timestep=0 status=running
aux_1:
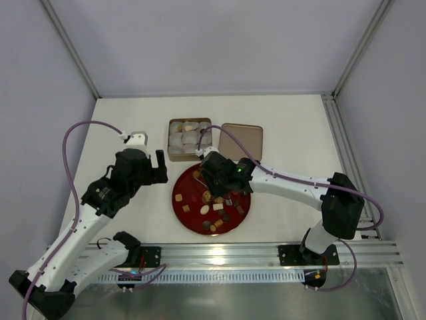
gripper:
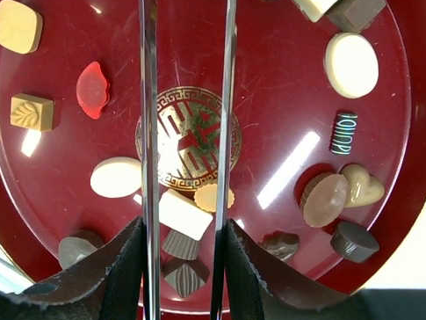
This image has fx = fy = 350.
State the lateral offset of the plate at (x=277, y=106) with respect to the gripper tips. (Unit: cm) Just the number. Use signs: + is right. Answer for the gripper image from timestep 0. +5.7
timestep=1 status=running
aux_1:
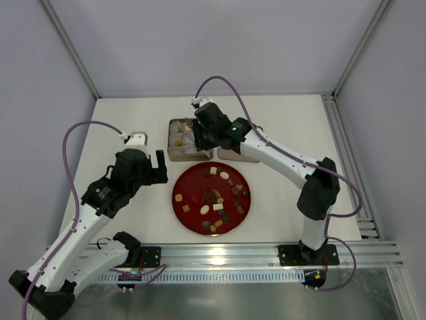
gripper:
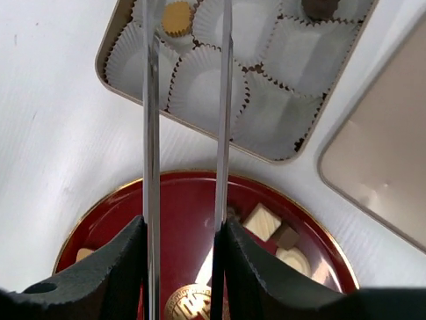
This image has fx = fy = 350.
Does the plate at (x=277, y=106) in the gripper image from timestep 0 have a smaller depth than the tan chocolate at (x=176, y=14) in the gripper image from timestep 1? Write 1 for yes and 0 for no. 1
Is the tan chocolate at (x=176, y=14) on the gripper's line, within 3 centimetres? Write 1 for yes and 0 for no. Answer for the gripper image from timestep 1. 1
